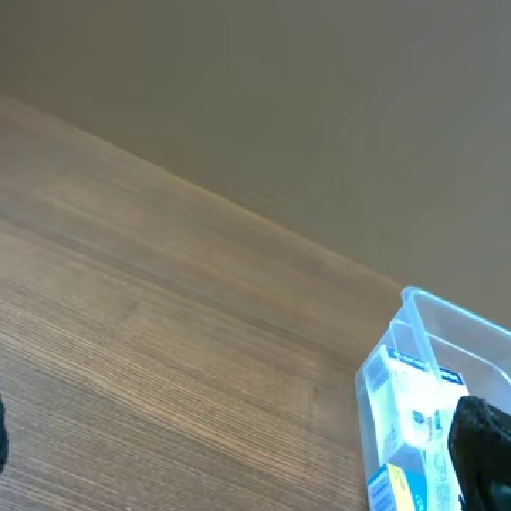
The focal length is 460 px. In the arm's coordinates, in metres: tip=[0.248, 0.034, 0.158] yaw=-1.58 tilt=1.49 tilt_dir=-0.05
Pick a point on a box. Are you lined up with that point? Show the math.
Box: at (409, 425)
Spot straight below the gripper: below the image
Gap right in the image ≈ 0.179 m
Gap up in the image ≈ 0.137 m
Image right, in the arm's axes = (cos(yaw), sin(yaw)) = (cos(-1.58), sin(-1.58)) = (-0.009, -1.000)
Image up, in the arm's axes = (-sin(yaw), cos(yaw)) = (1.000, -0.009)
Move = gap right × image right + gap up × image up = 0.179 × (-0.009, -1.000) + 0.137 × (1.000, -0.009) = (0.135, -0.180) m
Target = tip + move = (0.248, 0.034) + (0.135, -0.180) = (0.383, -0.146) m
Distance to move = √(0.135² + (-0.180)²) = 0.225 m
Lined up (within 0.02 m)? 0.225 ≥ 0.02, so no
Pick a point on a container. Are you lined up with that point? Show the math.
Container: at (486, 361)
Spot straight below the gripper: below the image
Gap right in the image ≈ 0.285 m
Gap up in the image ≈ 0.228 m
Image right, in the arm's axes = (cos(yaw), sin(yaw)) = (cos(-1.58), sin(-1.58)) = (-0.009, -1.000)
Image up, in the arm's axes = (-sin(yaw), cos(yaw)) = (1.000, -0.009)
Move = gap right × image right + gap up × image up = 0.285 × (-0.009, -1.000) + 0.228 × (1.000, -0.009) = (0.225, -0.287) m
Target = tip + move = (0.248, 0.034) + (0.225, -0.287) = (0.473, -0.253) m
Distance to move = √(0.225² + (-0.287)²) = 0.365 m
Lined up (within 0.02 m)? 0.365 ≥ 0.02, so no
